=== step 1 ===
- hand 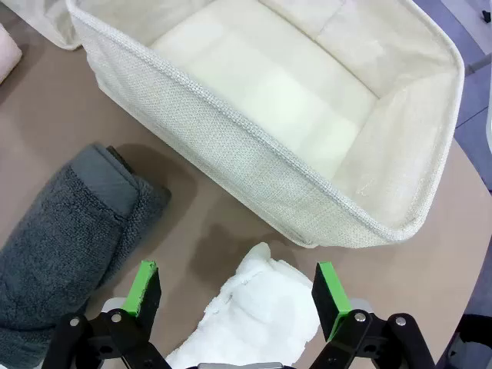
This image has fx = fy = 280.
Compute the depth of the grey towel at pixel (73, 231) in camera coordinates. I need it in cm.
15.4
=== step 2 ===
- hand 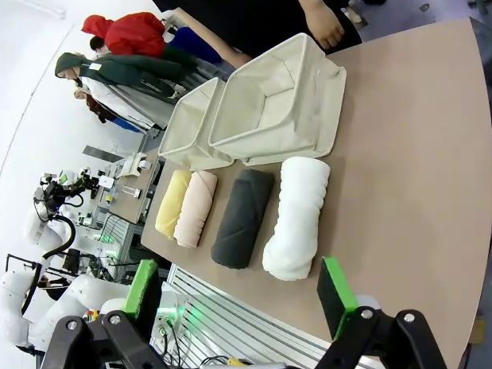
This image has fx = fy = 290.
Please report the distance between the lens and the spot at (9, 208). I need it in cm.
339.6
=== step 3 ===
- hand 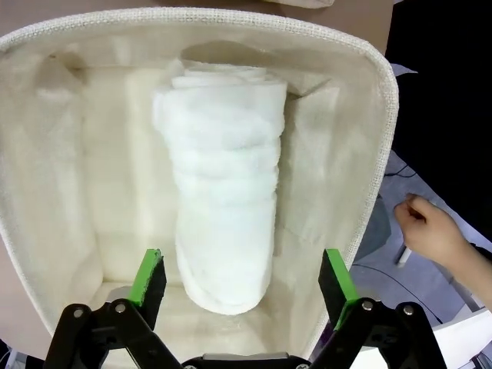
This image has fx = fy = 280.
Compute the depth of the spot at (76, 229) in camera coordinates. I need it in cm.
21.4
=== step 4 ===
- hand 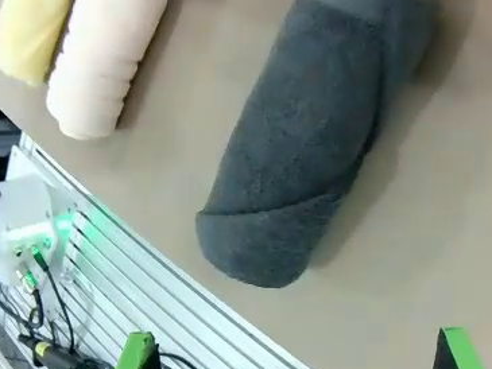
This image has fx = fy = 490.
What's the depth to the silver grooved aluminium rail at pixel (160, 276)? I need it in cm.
66.5
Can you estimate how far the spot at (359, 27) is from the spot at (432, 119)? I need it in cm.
8.5
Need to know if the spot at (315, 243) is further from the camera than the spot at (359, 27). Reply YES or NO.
YES
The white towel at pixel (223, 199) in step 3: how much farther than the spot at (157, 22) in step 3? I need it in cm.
8.7
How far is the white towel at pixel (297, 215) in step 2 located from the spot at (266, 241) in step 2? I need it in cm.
15.1
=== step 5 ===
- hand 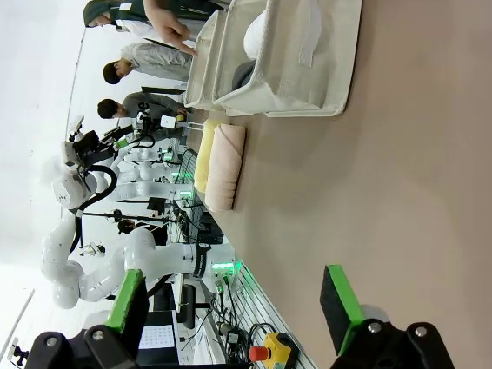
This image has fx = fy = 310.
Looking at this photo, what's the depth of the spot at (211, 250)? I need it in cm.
114.2
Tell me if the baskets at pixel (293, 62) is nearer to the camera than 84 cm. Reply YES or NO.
YES
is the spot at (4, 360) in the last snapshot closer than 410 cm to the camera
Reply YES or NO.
YES
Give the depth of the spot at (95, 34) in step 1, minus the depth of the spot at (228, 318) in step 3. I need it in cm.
-13.8
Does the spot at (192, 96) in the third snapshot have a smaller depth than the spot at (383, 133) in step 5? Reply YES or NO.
YES
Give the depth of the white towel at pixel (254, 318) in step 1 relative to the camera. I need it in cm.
17.4
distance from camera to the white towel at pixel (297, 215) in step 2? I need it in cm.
45.6
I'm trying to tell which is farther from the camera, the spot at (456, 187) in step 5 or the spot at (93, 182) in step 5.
spot at (93, 182) in step 5
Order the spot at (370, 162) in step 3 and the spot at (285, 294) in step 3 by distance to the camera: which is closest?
spot at (370, 162) in step 3
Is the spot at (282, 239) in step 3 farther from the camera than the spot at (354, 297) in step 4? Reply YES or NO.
NO
